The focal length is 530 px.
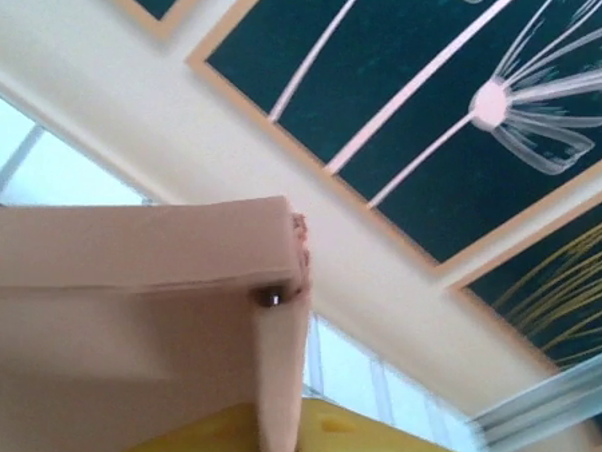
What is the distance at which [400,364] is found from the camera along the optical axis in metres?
0.610

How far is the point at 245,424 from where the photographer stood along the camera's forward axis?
0.258ft

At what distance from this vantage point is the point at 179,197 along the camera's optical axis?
47.3 centimetres

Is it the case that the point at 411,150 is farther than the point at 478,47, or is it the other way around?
the point at 411,150

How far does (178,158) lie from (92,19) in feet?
0.419

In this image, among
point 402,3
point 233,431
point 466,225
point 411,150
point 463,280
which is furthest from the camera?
point 463,280

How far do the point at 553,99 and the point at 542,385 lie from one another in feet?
1.273

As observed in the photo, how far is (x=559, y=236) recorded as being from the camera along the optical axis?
53.3cm

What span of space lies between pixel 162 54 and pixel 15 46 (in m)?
0.112

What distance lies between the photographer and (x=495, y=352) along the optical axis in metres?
0.629

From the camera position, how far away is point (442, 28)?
40.6 cm

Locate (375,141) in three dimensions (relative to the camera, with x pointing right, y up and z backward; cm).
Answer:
(6.3, 7.2, -45.8)

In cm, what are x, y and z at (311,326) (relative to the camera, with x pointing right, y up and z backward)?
(0.9, -9.8, -51.5)

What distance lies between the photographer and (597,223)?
0.526 meters

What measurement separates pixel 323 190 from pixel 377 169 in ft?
0.171

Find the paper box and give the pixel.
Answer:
(39, 310)

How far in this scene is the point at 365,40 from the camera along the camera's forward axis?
0.407 m

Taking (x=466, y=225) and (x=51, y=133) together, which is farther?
(x=466, y=225)
